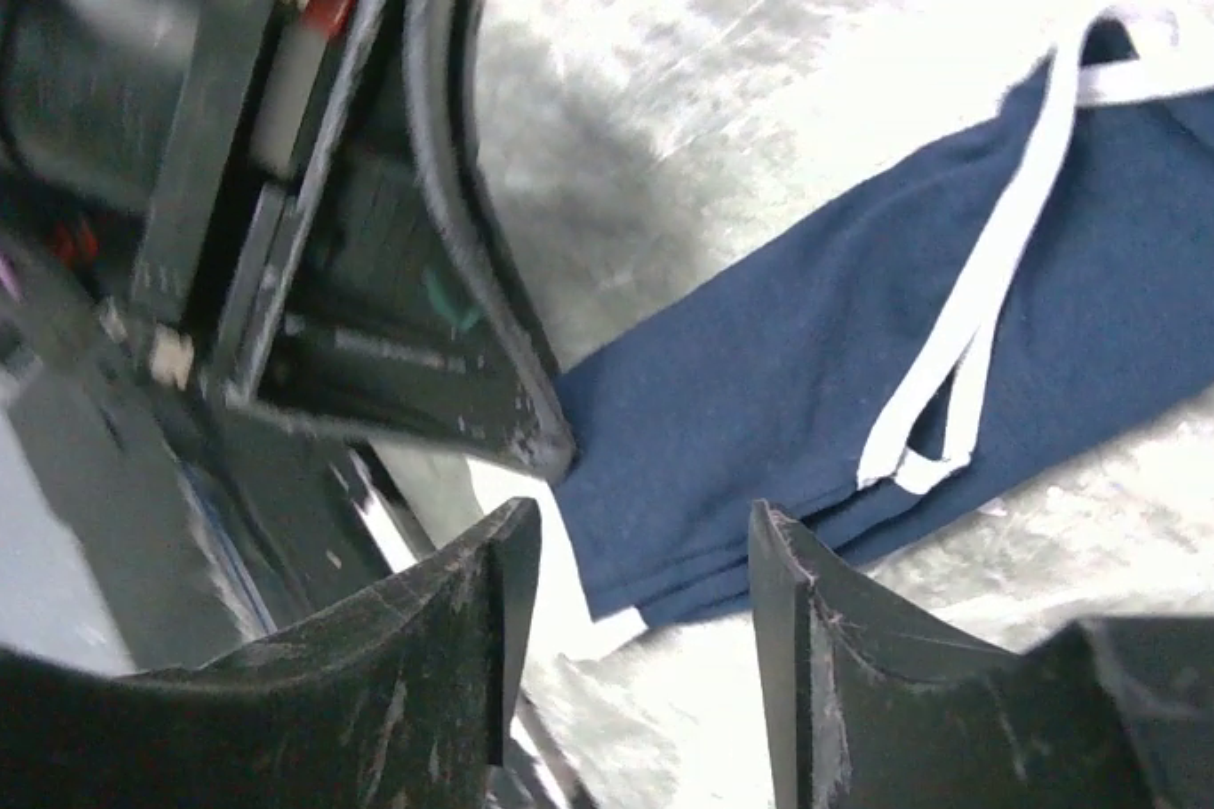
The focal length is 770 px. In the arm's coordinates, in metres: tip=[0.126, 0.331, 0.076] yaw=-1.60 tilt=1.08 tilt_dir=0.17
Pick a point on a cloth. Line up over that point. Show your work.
Cloth: at (1113, 239)
Spot straight below the gripper: (723, 529)
Offset right in the picture ≈ 0.095 m
Offset up in the picture ≈ 0.068 m
Picture right, in the arm's axes = (cos(yaw), sin(yaw)) = (cos(-1.60), sin(-1.60)) = (-0.029, -1.000)
Picture up, in the arm's axes = (-sin(yaw), cos(yaw)) = (1.000, -0.029)
Move = offset right × picture right + offset up × picture up = 0.095 × (-0.029, -1.000) + 0.068 × (1.000, -0.029) = (0.065, -0.097) m
New position = tip + move = (0.126, 0.331) + (0.065, -0.097) = (0.191, 0.234) m
Distance to move = √(0.065² + (-0.097)²) = 0.117 m
Lined up before the move (within 0.02 m)? 0.117 ≥ 0.02, so no
